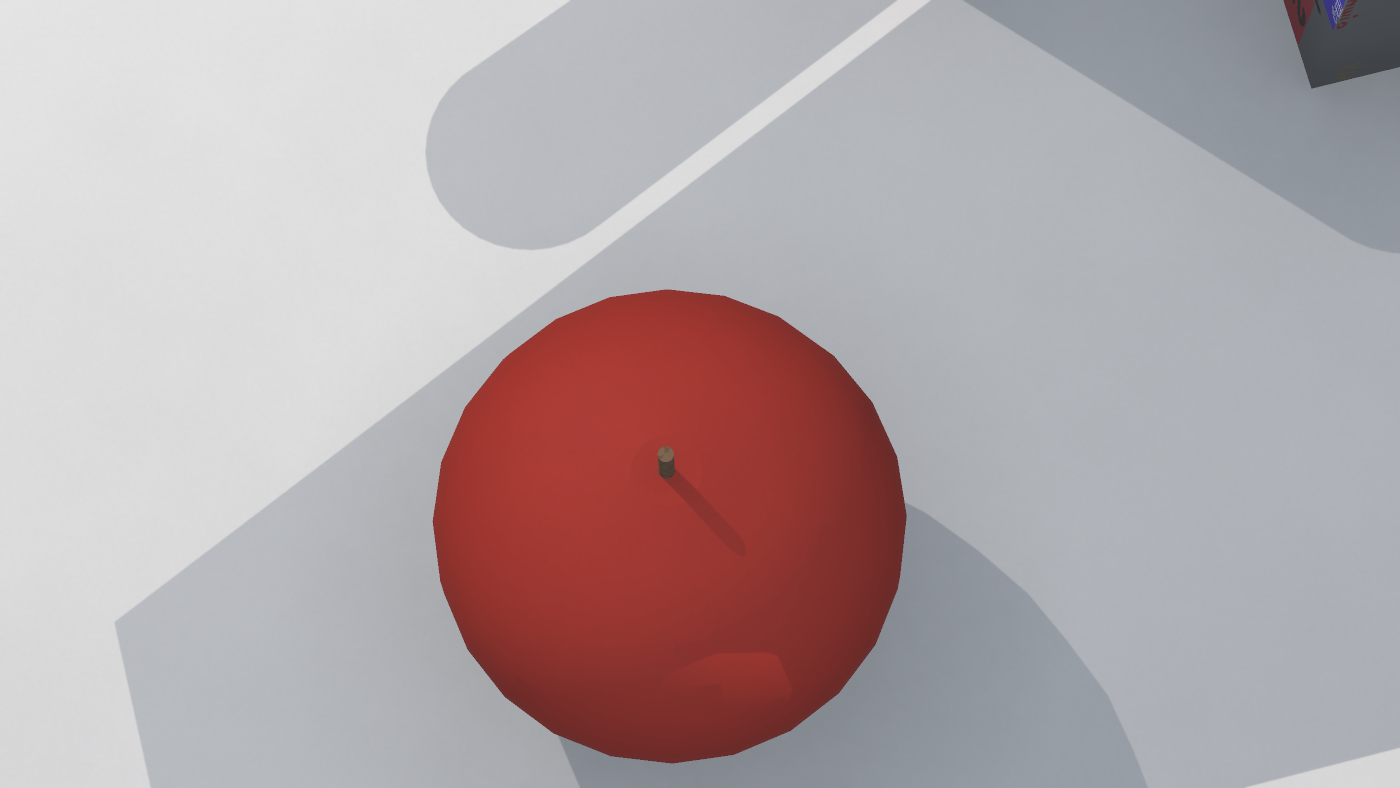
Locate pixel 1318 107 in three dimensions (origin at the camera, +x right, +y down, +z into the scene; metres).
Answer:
(0.110, -0.051, 0.698)

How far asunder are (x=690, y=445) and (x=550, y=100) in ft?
0.369

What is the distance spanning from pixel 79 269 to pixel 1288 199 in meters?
0.214

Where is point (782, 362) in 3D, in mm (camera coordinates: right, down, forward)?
(13, -5, 621)

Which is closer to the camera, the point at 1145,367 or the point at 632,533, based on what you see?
the point at 632,533

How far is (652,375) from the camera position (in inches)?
24.17

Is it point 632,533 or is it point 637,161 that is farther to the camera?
point 637,161

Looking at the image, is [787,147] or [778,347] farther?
[787,147]

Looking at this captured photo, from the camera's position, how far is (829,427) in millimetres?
619

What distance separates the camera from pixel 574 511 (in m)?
0.608

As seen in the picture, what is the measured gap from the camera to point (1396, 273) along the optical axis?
27.16 inches

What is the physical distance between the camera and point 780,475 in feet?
2.001

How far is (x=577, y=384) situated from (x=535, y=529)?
2.4cm

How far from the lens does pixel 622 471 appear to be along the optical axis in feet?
1.994

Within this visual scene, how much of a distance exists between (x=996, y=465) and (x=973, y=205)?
0.048 meters

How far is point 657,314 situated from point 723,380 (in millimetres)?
19

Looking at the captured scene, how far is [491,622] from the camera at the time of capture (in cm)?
62.0

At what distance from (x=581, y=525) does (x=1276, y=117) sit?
16.7cm

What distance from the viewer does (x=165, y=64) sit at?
0.702 metres

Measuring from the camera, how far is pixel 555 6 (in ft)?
2.312

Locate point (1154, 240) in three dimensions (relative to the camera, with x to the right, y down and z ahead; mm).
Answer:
(80, -27, 692)
